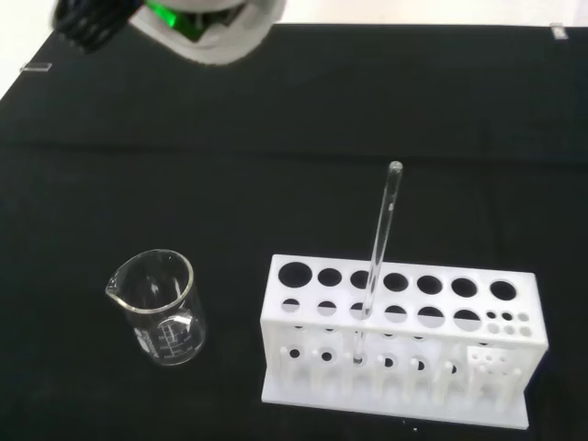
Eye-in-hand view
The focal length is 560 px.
Q1. What is the distance between the camera and the rack? Answer in a sentence.
A1. From the viewpoint of this photo, the rack is 518 mm away.

Q2. From this photo, how wide is the rack? Answer in a sentence.
A2. The rack is roughly 133 mm across.

Q3. What would the rack measure tip to tip? Answer in a sentence.
A3. Measured along its longest side, the rack is about 225 mm.

Q4. How far is the rack @ [405, 349] from the rod @ [379, 249]? Answer in a sentence.
A4. The distance separating the rack and the rod is roughly 157 mm.

